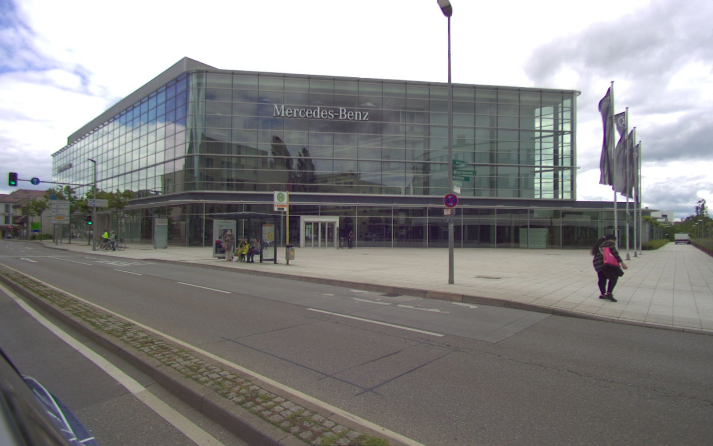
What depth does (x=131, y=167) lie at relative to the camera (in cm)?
4487

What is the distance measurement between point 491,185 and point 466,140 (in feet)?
26.8

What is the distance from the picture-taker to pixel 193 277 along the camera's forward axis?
444 inches

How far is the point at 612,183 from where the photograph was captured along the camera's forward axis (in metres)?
22.2

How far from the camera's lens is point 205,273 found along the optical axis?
12211mm

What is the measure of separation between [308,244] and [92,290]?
80.2 ft

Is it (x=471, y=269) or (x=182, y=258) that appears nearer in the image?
(x=471, y=269)

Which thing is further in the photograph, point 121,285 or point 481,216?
point 481,216

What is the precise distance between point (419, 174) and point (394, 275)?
58302mm

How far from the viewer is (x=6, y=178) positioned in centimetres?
2841

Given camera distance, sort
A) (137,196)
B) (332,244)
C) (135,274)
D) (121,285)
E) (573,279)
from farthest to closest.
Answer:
(137,196) → (332,244) → (135,274) → (573,279) → (121,285)

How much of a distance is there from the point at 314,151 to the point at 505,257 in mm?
21431

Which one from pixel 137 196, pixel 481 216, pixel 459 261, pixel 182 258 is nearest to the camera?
pixel 459 261

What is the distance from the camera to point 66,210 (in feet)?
150

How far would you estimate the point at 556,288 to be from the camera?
9.13 meters

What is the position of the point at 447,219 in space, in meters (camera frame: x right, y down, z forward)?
(15.91, -0.40, 61.16)

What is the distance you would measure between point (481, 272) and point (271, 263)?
7.96 metres

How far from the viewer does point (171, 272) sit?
12321mm

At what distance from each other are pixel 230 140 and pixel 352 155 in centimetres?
4295

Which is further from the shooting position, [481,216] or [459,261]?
[481,216]

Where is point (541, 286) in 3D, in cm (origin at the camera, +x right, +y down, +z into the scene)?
(475, 157, 924)

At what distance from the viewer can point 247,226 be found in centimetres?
2082

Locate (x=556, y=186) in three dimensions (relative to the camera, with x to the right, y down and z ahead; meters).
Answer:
(31.02, -5.23, 56.03)
